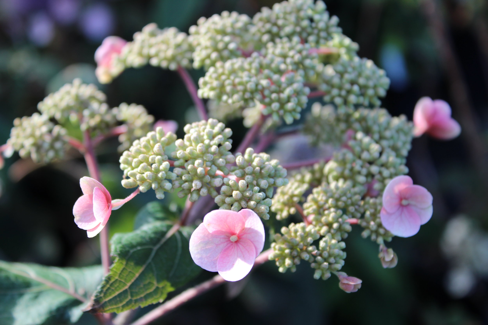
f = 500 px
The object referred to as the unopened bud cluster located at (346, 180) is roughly 69 mm long.
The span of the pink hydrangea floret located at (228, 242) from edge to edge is 25 mm.
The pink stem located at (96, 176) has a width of 4 mm.
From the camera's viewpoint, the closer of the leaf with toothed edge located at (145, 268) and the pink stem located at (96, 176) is the leaf with toothed edge.
